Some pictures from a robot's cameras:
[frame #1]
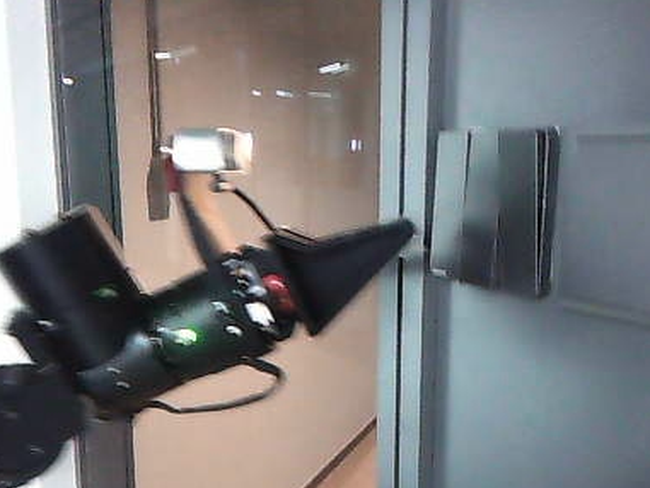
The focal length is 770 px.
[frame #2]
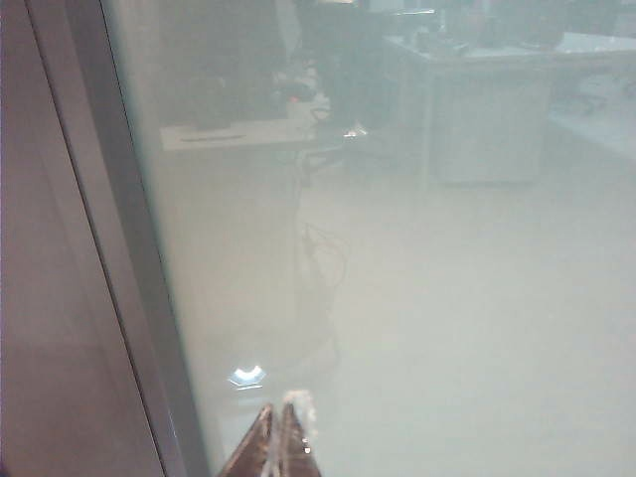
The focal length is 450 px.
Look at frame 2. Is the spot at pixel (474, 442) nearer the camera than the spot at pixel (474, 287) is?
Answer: No
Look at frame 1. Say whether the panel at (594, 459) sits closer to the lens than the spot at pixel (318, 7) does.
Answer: Yes
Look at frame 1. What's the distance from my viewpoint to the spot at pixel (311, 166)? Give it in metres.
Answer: Somewhere near 2.42 meters.
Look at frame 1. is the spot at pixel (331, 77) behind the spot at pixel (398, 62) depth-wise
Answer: Yes
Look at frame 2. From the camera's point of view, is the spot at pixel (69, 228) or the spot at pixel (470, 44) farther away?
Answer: I'd go with the spot at pixel (69, 228).
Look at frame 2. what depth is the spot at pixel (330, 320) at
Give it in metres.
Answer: Its depth is about 0.49 meters.
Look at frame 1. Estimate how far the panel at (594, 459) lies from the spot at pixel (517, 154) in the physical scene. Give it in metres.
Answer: Best guess: 0.17 meters.
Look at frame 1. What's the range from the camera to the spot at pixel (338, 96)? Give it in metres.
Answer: Around 2.47 meters.
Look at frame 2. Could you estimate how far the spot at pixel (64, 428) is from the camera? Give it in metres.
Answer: I'd say 0.56 meters.
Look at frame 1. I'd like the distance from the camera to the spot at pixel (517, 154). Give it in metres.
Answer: About 0.42 meters from the camera.
